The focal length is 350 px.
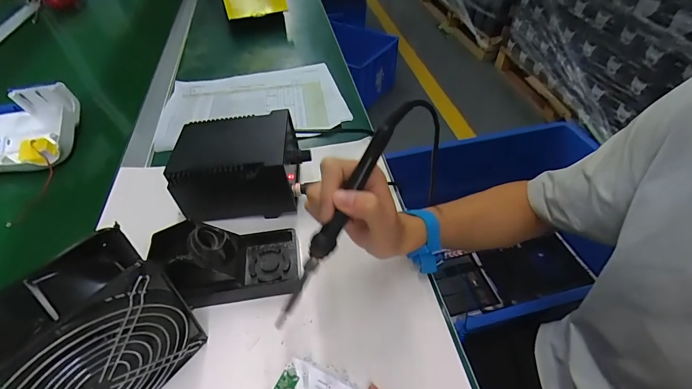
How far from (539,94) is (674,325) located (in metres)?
1.340

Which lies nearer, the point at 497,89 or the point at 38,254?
the point at 38,254

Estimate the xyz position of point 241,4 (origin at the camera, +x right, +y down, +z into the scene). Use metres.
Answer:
(-0.247, -0.447, 0.817)

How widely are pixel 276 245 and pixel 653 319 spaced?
0.372 m

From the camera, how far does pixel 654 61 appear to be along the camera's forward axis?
99.3 cm

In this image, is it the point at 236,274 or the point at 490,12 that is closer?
the point at 236,274

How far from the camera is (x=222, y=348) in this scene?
13.36 inches

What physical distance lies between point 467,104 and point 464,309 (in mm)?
1010

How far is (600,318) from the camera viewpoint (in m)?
0.367

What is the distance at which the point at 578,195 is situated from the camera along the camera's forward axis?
0.360 m

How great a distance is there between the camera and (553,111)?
1.435 metres

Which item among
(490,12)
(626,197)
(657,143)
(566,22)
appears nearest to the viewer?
(657,143)

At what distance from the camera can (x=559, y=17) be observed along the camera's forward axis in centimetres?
125.2

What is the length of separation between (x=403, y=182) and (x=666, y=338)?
603 millimetres

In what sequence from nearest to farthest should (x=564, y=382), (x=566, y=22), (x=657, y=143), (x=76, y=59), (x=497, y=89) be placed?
1. (x=657, y=143)
2. (x=564, y=382)
3. (x=76, y=59)
4. (x=566, y=22)
5. (x=497, y=89)

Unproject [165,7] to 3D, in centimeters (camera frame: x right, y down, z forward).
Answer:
(-60.0, -62.1, 115.2)

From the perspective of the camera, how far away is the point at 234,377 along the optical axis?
32.4cm

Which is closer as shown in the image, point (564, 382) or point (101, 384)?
point (101, 384)

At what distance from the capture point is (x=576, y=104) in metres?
1.285

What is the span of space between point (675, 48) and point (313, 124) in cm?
100.6

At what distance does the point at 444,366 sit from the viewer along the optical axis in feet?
1.098

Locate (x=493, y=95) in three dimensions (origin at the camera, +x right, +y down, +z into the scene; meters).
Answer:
(0.624, -0.421, 1.469)

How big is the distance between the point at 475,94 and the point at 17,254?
1529 millimetres
